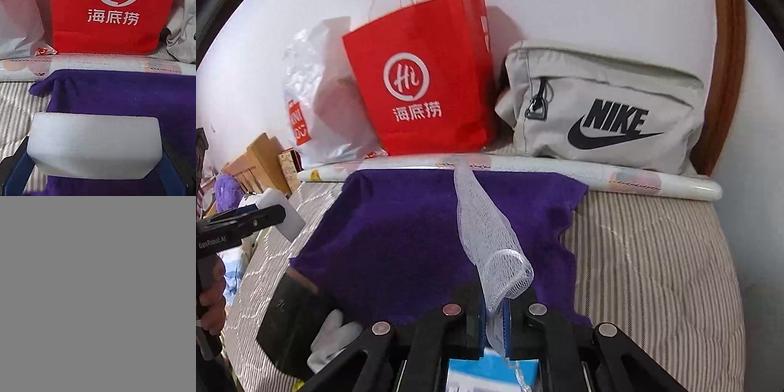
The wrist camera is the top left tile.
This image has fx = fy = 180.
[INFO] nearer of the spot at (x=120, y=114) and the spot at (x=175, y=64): the spot at (x=120, y=114)
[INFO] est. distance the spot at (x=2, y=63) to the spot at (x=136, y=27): 10.1 inches
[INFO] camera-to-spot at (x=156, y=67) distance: 12.6 inches
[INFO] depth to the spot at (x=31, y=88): 10.7 inches
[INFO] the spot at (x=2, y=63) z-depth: 10.8 inches
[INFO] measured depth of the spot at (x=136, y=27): 12.9 inches
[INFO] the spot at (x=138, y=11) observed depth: 11.8 inches
